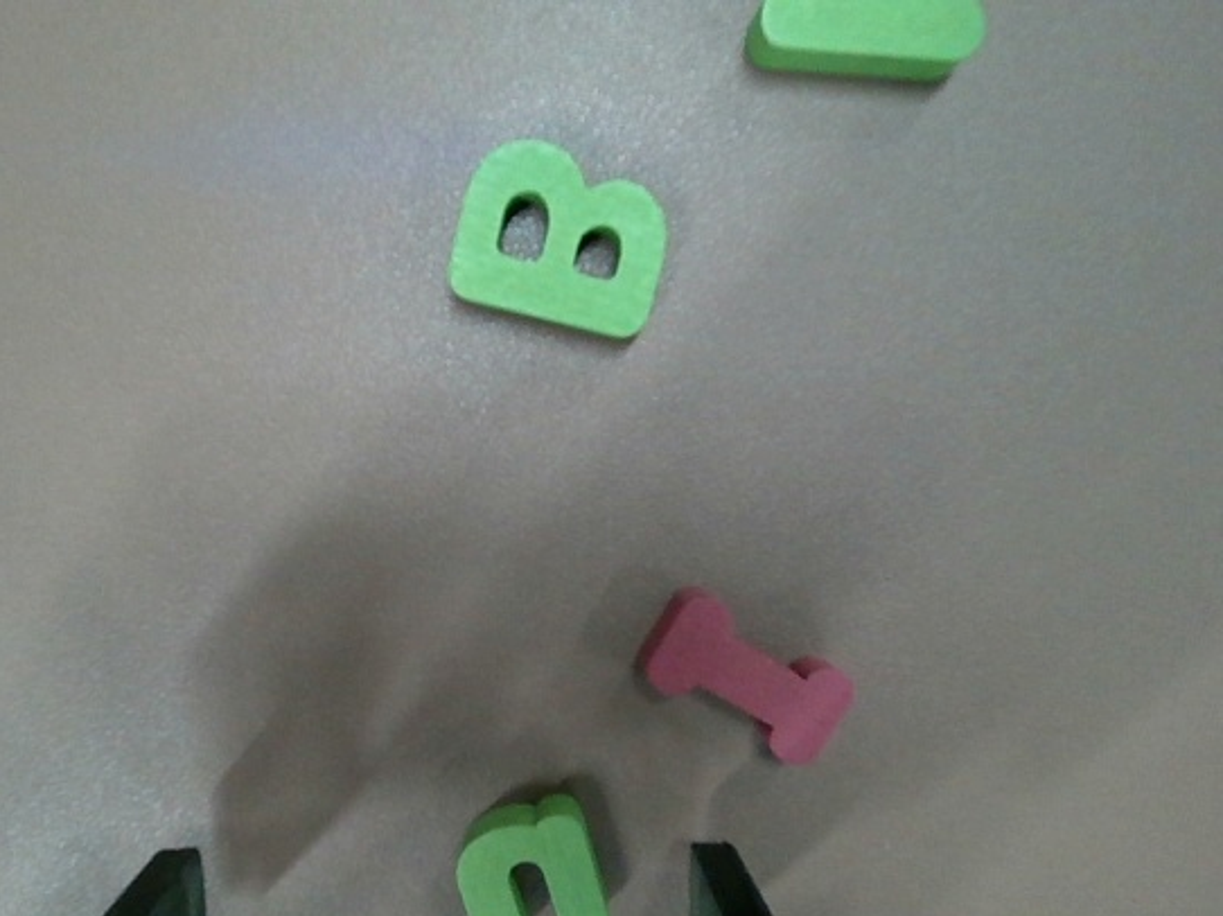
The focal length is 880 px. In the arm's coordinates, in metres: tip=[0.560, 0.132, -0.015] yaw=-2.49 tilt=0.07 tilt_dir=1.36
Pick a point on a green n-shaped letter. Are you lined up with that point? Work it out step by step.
Green n-shaped letter: pixel (574, 867)
Spot straight below the gripper: (448, 863)
Error right in the picture ≈ 0.024 m
Error up in the picture ≈ 0.008 m
Picture right, in the arm's axes = (cos(yaw), sin(yaw)) = (cos(-2.49), sin(-2.49)) = (-0.795, -0.606)
Picture up, in the arm's axes = (-sin(yaw), cos(yaw)) = (0.606, -0.795)
Move = error right · picture right + error up · picture up = 0.024 · (-0.795, -0.606) + 0.008 · (0.606, -0.795) = (-0.014, -0.021) m
Goal = tip + move = (0.560, 0.132) + (-0.014, -0.021) = (0.546, 0.111) m
Length of the move = √((-0.014)² + (-0.021)²) = 0.025 m
Lined up (within 0.02 m)? 0.025 ≥ 0.02, so no
